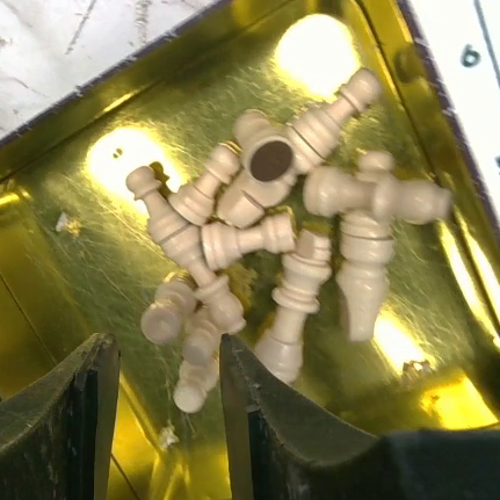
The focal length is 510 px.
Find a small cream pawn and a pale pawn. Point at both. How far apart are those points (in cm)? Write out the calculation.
Small cream pawn: pixel (231, 243), depth ≈ 17.6 cm
Pale pawn: pixel (169, 310), depth ≈ 17.1 cm
Difference across the image ≈ 3.1 cm
Depth difference = 17.6 − 17.1 = 0.5 cm
Straight-line distance = √(difference across the image² + depth difference²) = √(3.1² + 0.5²) = 3.1 cm
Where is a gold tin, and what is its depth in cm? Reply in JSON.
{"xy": [29, 266], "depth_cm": 21.3}
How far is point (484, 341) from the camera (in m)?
0.182
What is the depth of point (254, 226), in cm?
17.7
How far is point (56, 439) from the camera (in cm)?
8.1
